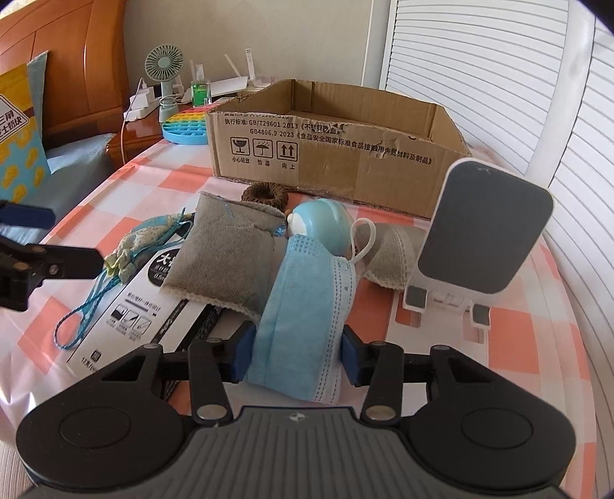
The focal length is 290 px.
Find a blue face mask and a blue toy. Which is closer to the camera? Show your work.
Blue face mask: at (307, 307), depth ≈ 12.6 cm
Blue toy: at (319, 223), depth ≈ 18.6 cm
Depths: 12.6 < 18.6
Closer: blue face mask
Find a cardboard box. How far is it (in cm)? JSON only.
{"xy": [330, 154], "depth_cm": 24.1}
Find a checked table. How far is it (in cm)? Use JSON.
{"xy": [537, 326], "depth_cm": 16.8}
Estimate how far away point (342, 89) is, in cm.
40.2
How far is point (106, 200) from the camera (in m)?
0.28
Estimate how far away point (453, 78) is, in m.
0.48
